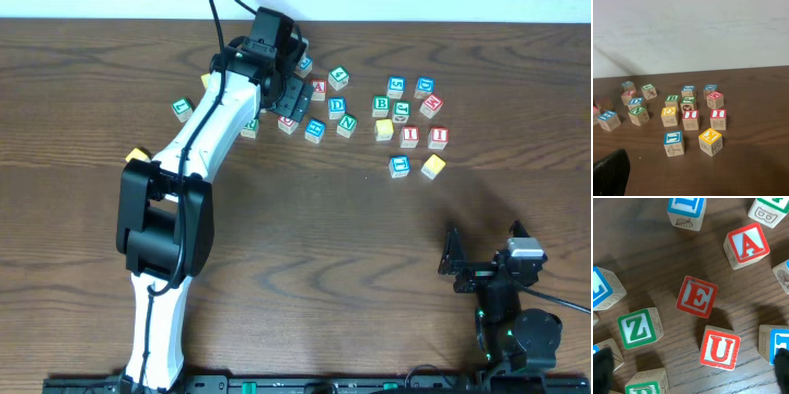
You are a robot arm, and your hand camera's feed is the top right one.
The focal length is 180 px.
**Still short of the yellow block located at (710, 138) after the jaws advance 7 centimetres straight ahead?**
yes

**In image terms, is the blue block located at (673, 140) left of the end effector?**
yes

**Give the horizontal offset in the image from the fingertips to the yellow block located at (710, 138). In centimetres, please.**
0.7 centimetres to the left

